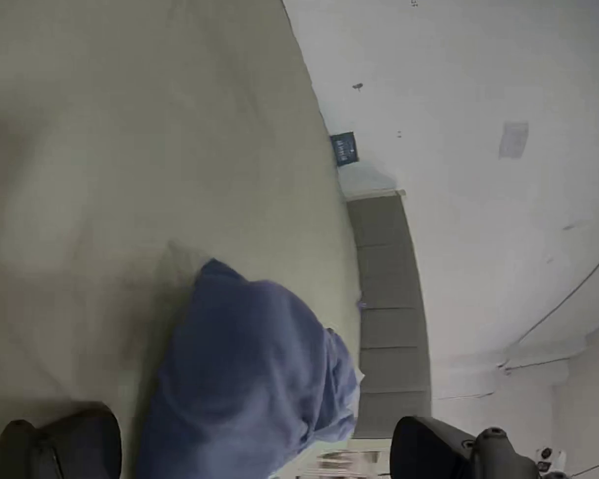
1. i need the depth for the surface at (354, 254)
It's 112.4 centimeters away.
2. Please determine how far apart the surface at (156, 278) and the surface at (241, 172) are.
It comes to 12.6 centimeters.
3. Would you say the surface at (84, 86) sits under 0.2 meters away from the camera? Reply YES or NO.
YES.
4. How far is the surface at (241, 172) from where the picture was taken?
Its depth is about 21.4 centimeters.
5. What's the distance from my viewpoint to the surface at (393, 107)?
Looks like 112.7 centimeters.
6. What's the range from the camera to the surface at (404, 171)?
The depth is 139.7 centimeters.
